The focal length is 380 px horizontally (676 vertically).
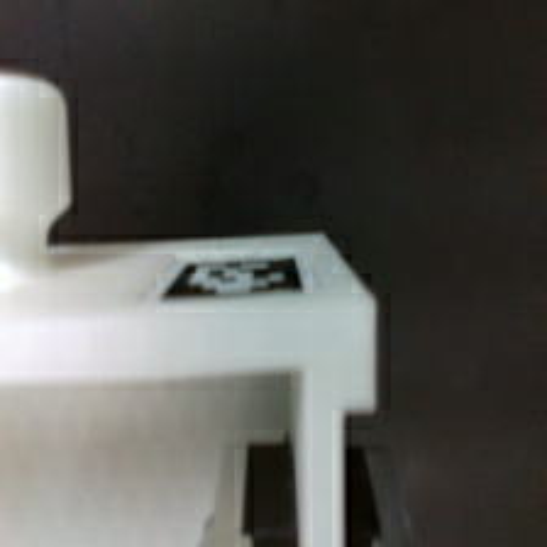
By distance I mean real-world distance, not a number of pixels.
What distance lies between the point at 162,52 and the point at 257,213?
0.043 m

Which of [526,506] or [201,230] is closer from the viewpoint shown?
[201,230]

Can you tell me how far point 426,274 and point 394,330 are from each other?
0.016m

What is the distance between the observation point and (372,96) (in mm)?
132

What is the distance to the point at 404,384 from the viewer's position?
0.478ft

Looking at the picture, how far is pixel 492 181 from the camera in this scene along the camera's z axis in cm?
13.8

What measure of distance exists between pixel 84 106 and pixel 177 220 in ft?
0.117

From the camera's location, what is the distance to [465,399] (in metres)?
0.148

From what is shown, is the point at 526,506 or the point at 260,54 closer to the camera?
the point at 260,54

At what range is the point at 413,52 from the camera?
0.429 ft

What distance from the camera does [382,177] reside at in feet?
0.445

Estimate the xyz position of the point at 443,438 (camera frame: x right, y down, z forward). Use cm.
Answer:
(6.4, 3.7, 15.0)

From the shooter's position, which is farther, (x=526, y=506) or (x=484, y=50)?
(x=526, y=506)

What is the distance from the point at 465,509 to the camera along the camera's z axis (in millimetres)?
154

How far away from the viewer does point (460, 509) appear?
0.154 m

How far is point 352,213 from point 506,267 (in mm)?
59

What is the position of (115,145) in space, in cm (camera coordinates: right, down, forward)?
(-5.4, -2.3, 12.9)
